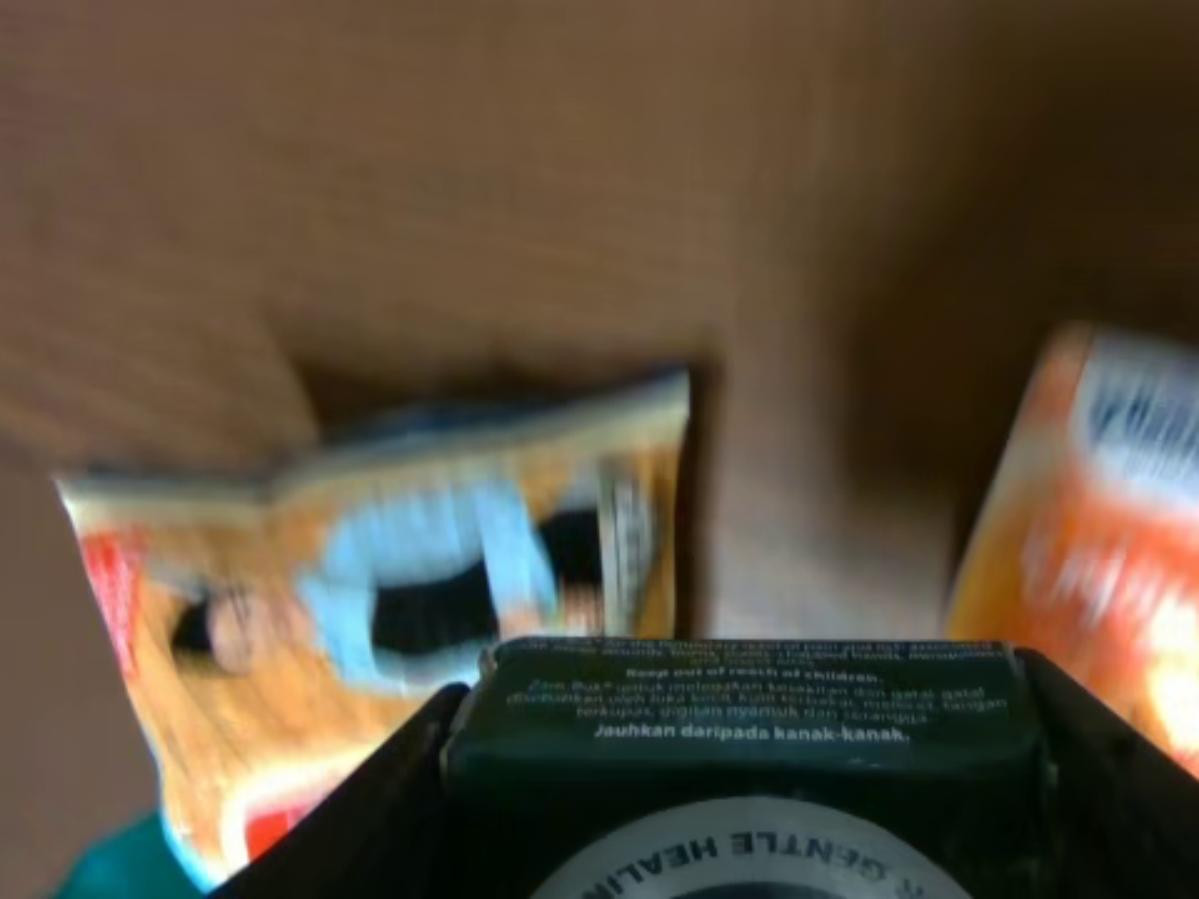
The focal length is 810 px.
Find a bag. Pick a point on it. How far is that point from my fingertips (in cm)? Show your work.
Where the fingertips would meet: at (717, 743), depth: about 9.5 cm
Bag: at (313, 588), depth: about 15.1 cm
Ahead = object depth - fingertip depth = 15.1 - 9.5 = 5.6 cm
Right of the fingertips: about -7.6 cm
Down from the fingertips: about -0.8 cm
Straight-line distance = sqrt(ahead^2 + right^2 + down^2) = sqrt(5.6^2 + (-7.6)^2 + (-0.8)^2) = 9.5 cm
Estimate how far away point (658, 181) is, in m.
0.18
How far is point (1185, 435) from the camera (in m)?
0.14
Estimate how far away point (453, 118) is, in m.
0.19
